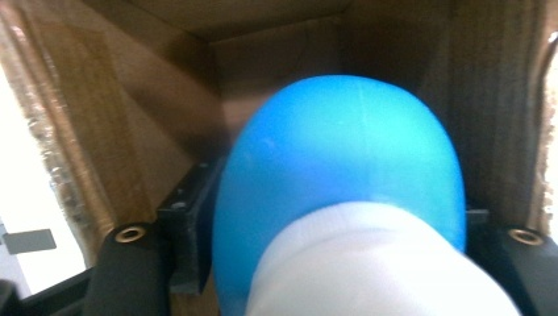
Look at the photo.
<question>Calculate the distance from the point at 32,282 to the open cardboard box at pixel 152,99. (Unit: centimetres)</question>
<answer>30.1 cm.</answer>
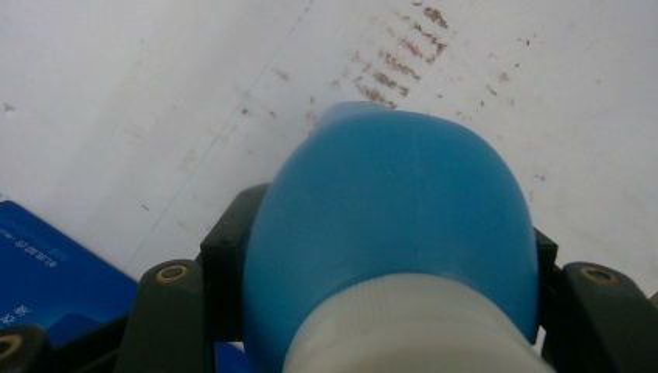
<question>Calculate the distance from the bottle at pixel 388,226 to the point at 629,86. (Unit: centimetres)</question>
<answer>23.4 cm.</answer>
